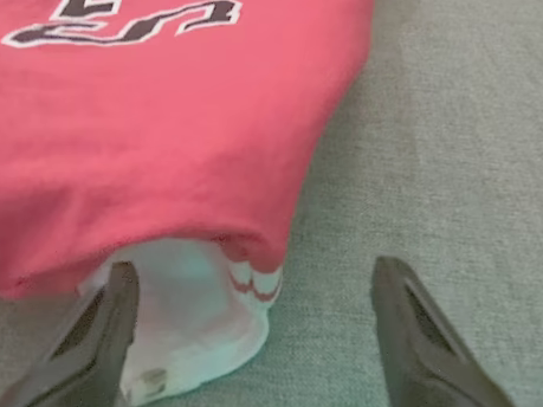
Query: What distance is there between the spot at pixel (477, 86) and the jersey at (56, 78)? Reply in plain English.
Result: I get 6.5 inches.
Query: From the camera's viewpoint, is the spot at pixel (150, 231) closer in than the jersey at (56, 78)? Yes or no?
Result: yes
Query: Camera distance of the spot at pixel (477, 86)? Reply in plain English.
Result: The depth is 9.2 inches.
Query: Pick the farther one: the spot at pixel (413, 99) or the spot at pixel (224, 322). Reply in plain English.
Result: The spot at pixel (413, 99), it's more distant.
